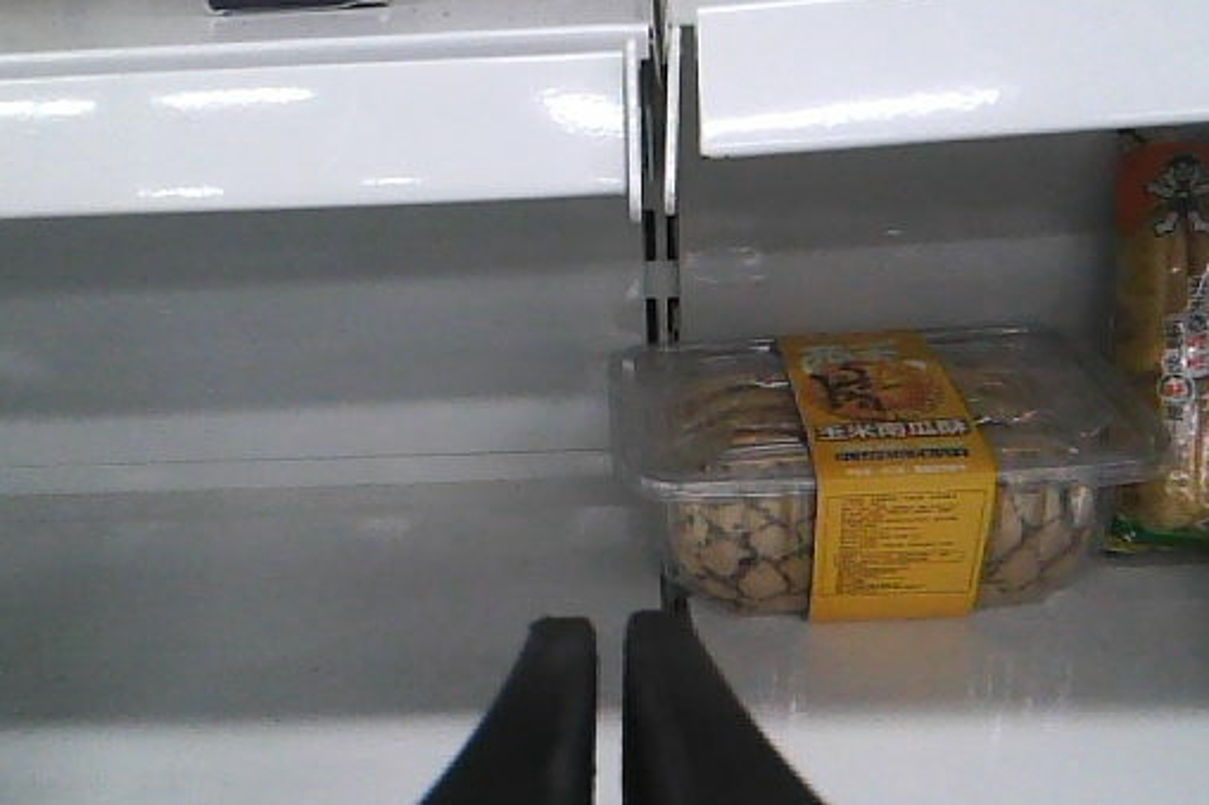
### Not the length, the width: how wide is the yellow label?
About 2.8 inches.

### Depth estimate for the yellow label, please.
About 19.2 inches.

